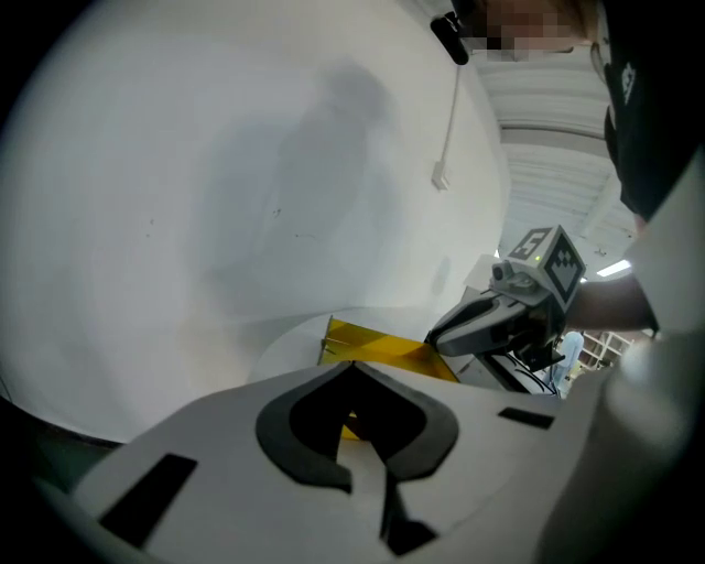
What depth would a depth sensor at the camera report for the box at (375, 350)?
The camera is 32.9 centimeters from the box at (375, 350).
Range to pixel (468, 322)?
Looks like 15.4 centimeters.
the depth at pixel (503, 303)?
That's 14.4 centimeters.
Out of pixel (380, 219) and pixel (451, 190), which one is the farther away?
Looks like pixel (451, 190).
